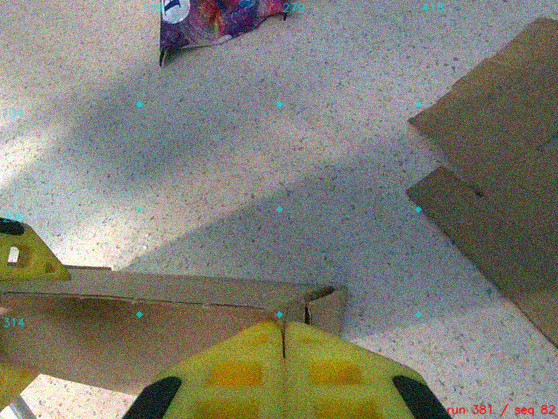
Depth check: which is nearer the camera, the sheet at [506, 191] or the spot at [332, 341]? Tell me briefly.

Going with the spot at [332, 341].

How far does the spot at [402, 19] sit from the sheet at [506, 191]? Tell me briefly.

Close to 184 millimeters.

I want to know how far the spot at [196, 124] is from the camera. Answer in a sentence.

The camera is 331 millimeters from the spot at [196, 124].

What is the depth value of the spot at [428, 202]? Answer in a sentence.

The camera is 255 millimeters from the spot at [428, 202].

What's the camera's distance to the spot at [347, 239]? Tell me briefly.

Estimated at 263 millimeters.

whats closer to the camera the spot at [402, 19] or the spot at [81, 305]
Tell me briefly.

Closer: the spot at [81, 305]

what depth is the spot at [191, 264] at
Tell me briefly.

Close to 289 millimeters.

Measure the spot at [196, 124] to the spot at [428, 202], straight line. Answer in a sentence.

The distance is about 221 millimeters.

